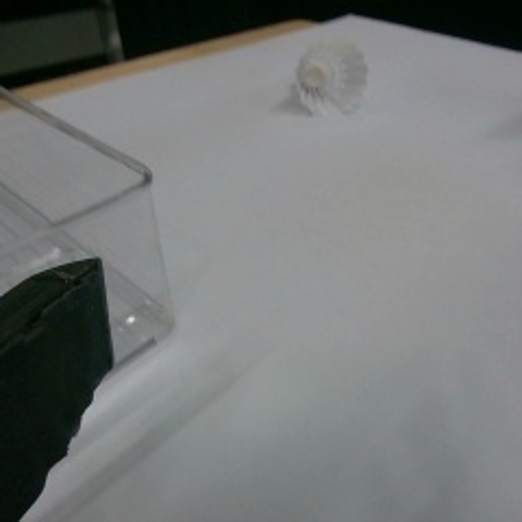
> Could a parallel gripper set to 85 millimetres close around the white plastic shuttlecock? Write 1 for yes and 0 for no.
1
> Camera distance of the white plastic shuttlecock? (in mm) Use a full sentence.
Judging by eye, the white plastic shuttlecock is 405 millimetres from the camera.
